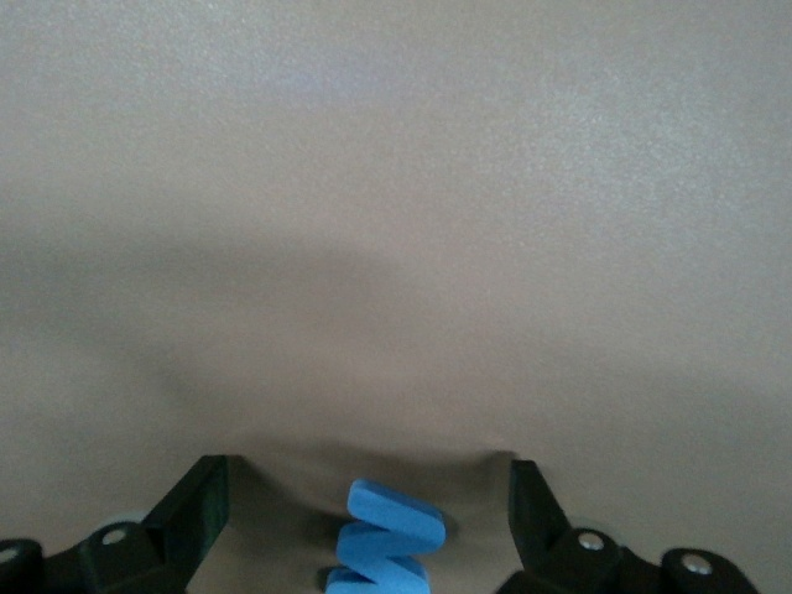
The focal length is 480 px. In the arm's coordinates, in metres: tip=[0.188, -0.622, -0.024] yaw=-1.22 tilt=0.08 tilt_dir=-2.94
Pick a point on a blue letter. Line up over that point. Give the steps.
Blue letter: pixel (390, 533)
Going straight down, the gripper lands at: (369, 483)
Offset right in the image ≈ 0.008 m
Offset up in the image ≈ 0.001 m
Image right, in the arm's axes = (cos(yaw), sin(yaw)) = (cos(-1.22), sin(-1.22)) = (0.344, -0.939)
Image up, in the arm's axes = (-sin(yaw), cos(yaw)) = (0.939, 0.344)
Move = offset right × image right + offset up × image up = 0.008 × (0.344, -0.939) + 0.001 × (0.939, 0.344) = (0.004, -0.007) m
Goal = tip + move = (0.188, -0.622) + (0.004, -0.007) = (0.192, -0.629) m
Distance to move = √(0.004² + (-0.007)²) = 0.008 m
Lined up before the move (within 0.02 m)? 0.008 < 0.02, so yes
